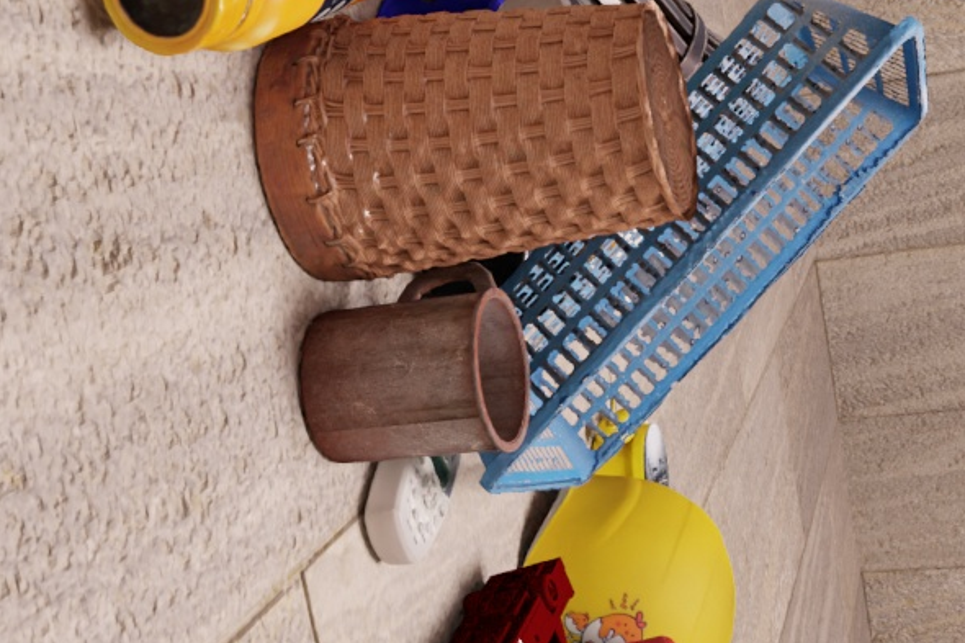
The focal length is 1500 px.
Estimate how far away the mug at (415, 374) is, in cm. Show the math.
Edge pixels: (298, 361), (529, 361)
Real span ≈ 12.9 cm
Span in the image = 529 - 298 = 231 px
Depth = focal length · real span / span in the image = 1500 · 12.9 / 231 = 83.8 cm
